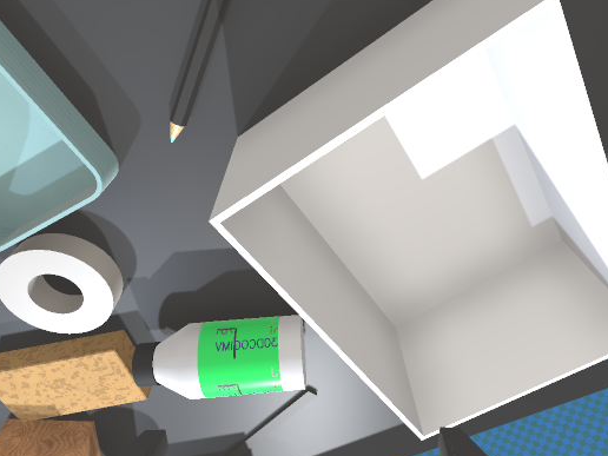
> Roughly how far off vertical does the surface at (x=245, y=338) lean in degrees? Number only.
18
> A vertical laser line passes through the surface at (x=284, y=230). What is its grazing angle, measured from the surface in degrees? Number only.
0
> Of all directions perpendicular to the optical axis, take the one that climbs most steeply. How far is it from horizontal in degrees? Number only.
30
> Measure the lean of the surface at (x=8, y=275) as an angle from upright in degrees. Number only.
90
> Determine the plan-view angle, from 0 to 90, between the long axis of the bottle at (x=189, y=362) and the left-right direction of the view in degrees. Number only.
4
